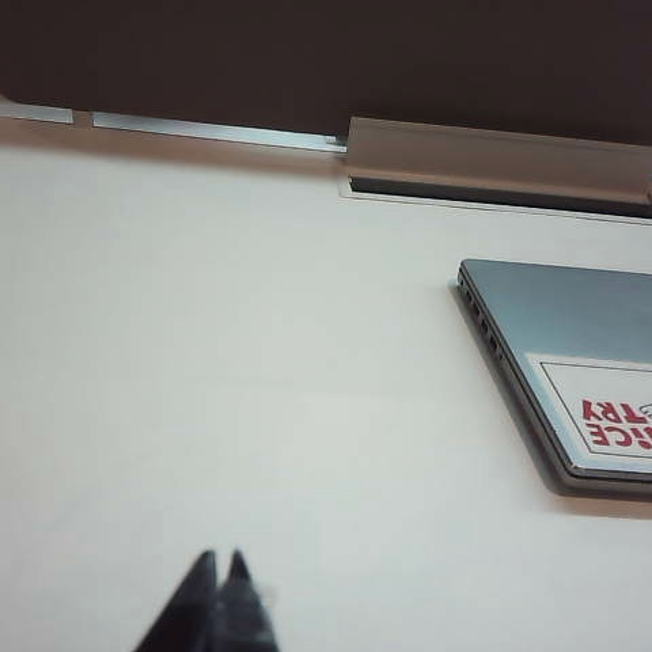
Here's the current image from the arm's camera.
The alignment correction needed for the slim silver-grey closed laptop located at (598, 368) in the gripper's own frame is 0.197 meters to the right and 0.124 meters down.
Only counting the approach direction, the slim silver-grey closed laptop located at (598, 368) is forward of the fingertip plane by 0.253 meters.
